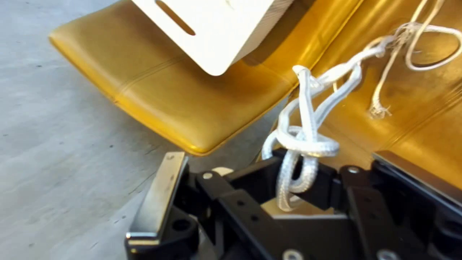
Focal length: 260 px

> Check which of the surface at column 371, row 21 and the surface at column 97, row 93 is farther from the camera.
The surface at column 97, row 93.
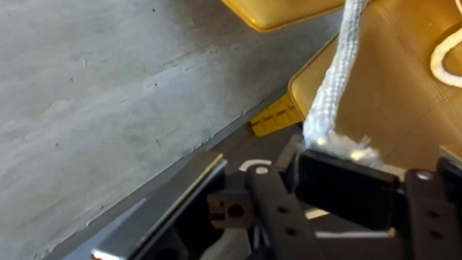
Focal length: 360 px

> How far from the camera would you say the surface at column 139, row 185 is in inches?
~21.5 inches.
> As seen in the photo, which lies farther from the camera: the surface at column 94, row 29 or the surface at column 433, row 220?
The surface at column 94, row 29.
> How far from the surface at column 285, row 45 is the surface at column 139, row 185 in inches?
~19.7 inches.
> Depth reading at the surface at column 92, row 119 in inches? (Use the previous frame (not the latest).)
~22.5 inches.
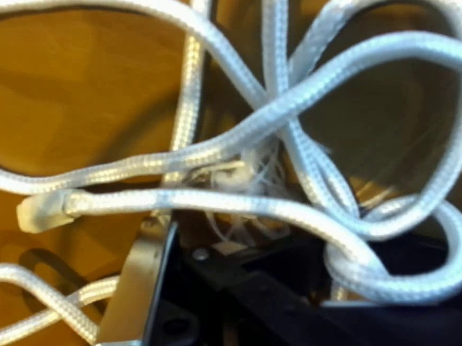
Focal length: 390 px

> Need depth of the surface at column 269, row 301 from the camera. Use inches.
~3.5 inches.
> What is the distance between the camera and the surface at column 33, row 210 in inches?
~5.4 inches.
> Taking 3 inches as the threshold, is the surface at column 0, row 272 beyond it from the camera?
Yes.
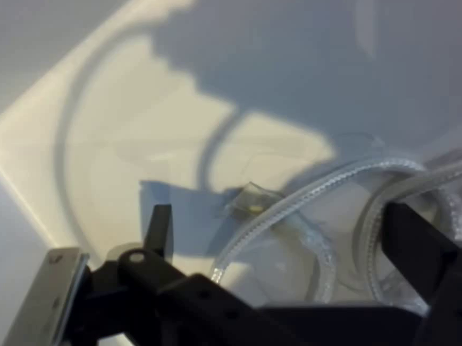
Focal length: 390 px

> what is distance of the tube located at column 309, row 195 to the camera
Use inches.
~6.6 inches.
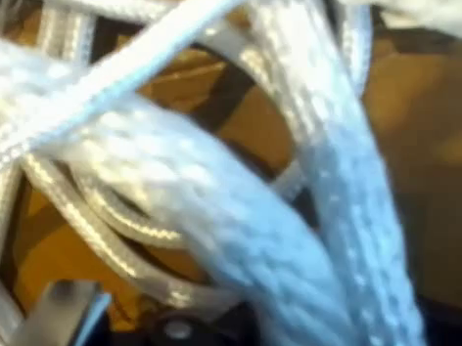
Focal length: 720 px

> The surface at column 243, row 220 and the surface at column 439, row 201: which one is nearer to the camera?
The surface at column 243, row 220.
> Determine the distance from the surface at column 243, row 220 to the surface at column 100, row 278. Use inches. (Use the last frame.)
~2.3 inches.
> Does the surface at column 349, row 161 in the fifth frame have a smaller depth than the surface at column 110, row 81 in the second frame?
Yes.
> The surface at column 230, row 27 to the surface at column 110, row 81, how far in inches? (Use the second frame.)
~12.2 inches.
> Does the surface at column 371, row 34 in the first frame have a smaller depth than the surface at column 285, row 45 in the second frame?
Yes.
